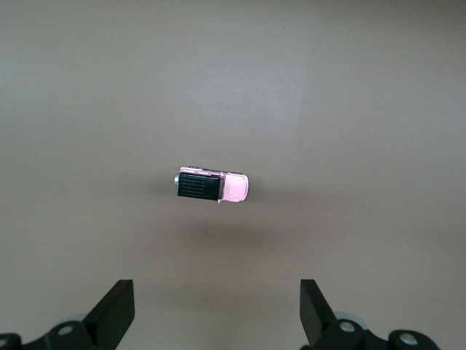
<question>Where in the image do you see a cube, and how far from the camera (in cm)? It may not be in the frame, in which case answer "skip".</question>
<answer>skip</answer>
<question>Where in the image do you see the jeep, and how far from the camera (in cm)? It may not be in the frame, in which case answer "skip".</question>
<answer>213,187, 48.7 cm</answer>
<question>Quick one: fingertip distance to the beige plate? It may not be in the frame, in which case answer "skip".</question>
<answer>skip</answer>
